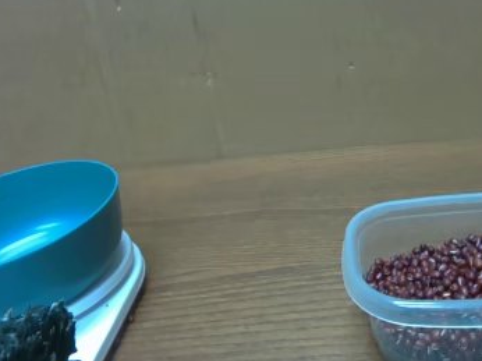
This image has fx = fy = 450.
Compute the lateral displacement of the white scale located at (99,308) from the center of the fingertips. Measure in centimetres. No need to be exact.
15 cm to the left
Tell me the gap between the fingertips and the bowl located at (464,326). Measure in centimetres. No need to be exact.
approximately 18 cm
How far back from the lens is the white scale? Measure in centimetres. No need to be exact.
approximately 35 cm
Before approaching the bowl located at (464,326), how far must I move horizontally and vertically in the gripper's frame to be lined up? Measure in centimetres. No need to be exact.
9 cm to the right and 11 cm down
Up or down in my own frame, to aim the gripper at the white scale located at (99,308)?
down
